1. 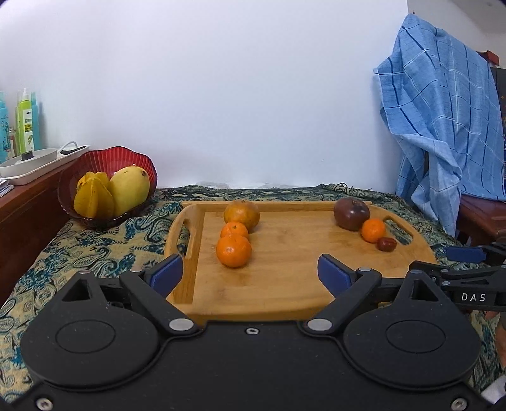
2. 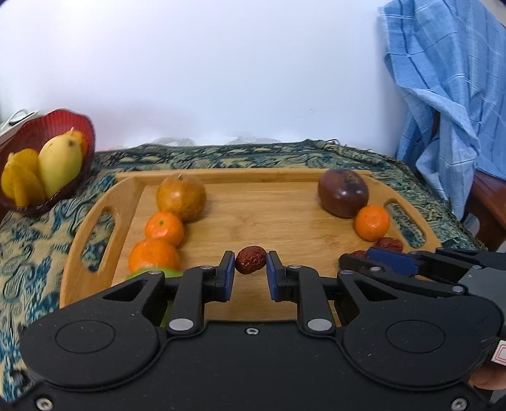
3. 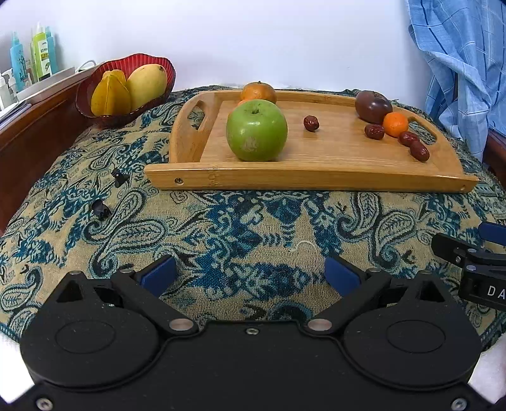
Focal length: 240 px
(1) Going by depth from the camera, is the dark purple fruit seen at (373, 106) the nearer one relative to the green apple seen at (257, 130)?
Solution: nope
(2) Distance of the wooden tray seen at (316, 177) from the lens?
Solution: 19.5 cm
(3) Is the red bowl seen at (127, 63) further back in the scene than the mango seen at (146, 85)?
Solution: yep
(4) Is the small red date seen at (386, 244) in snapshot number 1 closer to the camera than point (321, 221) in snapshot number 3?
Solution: nope
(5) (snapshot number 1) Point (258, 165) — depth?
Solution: 66.0 cm
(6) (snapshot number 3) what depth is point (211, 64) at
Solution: 55.5 cm
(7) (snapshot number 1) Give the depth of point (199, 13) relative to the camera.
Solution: 47.6 cm
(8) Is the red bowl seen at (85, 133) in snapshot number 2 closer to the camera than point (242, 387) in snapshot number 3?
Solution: nope
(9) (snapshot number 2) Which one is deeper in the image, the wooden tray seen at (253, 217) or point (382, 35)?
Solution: point (382, 35)
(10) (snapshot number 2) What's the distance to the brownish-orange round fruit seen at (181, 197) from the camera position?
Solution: 22.0 cm
